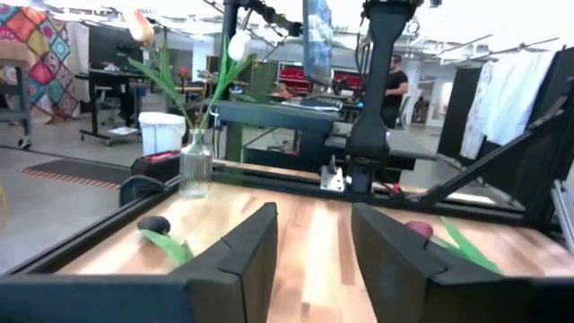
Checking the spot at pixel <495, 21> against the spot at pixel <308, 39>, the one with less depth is the spot at pixel <308, 39>.
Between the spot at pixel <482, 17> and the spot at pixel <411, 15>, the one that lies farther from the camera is the spot at pixel <482, 17>.
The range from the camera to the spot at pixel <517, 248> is forty-nine centimetres.
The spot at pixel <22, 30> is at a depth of four hundred thirteen centimetres.
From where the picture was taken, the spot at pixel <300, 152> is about one hundred two centimetres away.
